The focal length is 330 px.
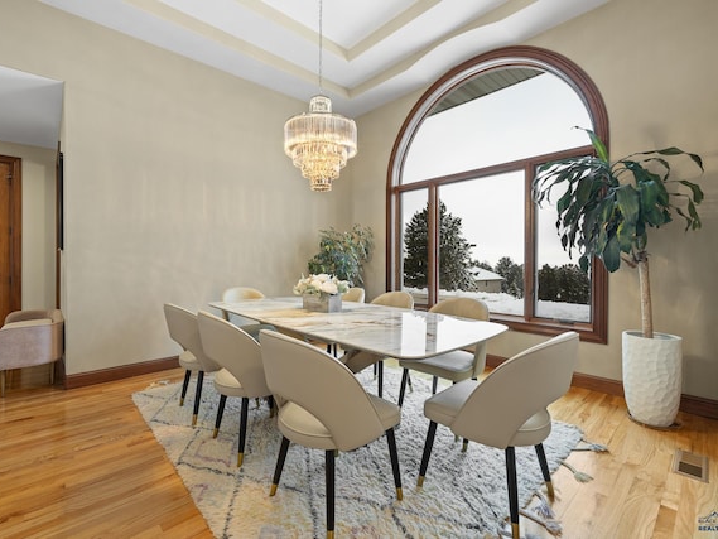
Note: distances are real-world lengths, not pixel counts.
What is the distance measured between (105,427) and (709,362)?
4.32 meters

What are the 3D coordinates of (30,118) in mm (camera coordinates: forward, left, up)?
(3603, 3700, 1705)

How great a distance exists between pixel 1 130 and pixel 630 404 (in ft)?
23.1

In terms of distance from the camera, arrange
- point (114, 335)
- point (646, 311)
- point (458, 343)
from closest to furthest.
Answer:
point (458, 343) < point (646, 311) < point (114, 335)

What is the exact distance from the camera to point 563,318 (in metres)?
3.33

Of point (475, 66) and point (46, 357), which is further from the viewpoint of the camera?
point (475, 66)

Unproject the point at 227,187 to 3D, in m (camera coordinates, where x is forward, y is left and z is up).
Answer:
(3.90, 1.56, 0.97)

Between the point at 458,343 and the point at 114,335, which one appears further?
the point at 114,335

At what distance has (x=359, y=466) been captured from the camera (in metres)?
1.87

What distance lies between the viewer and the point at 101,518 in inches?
57.2

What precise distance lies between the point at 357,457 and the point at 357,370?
49 cm

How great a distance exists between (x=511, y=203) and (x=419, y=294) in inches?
62.3

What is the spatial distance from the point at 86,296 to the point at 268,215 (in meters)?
2.10

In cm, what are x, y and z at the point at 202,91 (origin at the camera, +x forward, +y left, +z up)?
(369, 177, 200)

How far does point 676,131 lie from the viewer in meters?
2.67

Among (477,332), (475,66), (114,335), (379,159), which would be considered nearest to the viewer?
(477,332)

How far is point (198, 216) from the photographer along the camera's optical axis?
12.1 feet

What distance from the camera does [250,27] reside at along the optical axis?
3323 millimetres

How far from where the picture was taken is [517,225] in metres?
3.62

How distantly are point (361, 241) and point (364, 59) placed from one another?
2.26 meters

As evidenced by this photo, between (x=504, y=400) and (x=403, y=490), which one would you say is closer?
(x=504, y=400)

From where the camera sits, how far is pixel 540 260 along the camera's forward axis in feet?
11.4

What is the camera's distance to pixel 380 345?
154 cm
